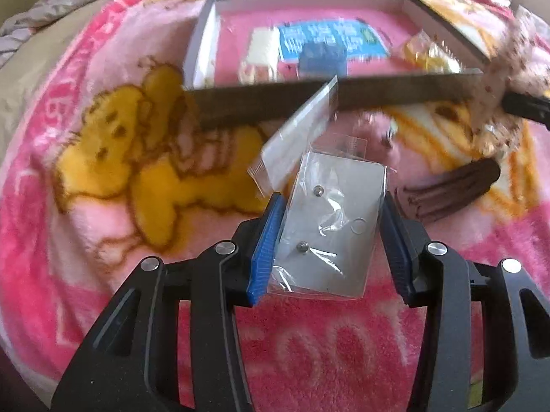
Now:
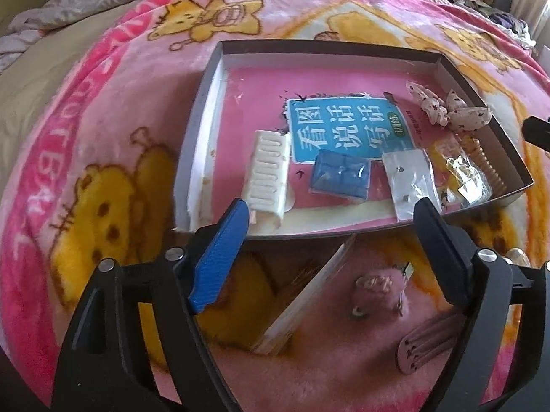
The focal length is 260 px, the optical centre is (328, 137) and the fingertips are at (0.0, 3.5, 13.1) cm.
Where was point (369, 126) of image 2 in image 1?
[345, 38]
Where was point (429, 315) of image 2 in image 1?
[421, 172]
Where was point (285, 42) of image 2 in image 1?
out of view
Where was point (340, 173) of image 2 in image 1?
[322, 53]
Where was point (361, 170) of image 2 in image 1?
[340, 52]
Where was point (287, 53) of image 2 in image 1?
out of view
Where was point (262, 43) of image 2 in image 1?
out of view
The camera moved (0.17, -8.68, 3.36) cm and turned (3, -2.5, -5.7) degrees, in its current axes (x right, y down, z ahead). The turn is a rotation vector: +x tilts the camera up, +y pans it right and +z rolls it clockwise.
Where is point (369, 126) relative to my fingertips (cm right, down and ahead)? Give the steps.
Match in image 1: (345, 38)
Lens distortion: too large to triangulate
Estimated depth: about 25.5 cm
Right of the camera = (x - centre x) * depth / focal length = (369 - 328) * 25.5 / 260 = 4.0 cm
Down from the camera = (y - centre y) * depth / focal length = (126 - 137) * 25.5 / 260 = -1.1 cm
Offset = (right, down, depth) - fingertips = (4.0, -1.1, 25.5) - (0.0, 3.5, 13.1) = (4.0, -4.6, 12.4) cm
Would the fingertips close on that exact spot? no
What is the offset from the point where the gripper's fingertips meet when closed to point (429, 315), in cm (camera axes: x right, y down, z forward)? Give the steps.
Match in image 1: (421, 172)
Lens distortion: too large to triangulate
Estimated depth: about 14.8 cm
Right of the camera: about 7.4 cm
Down from the camera: about 13.2 cm
Offset = (right, down, depth) - fingertips = (7.4, 13.2, 14.8) - (0.0, 3.5, 13.1) = (7.4, 9.7, 1.7) cm
Would the fingertips close on that exact spot? no
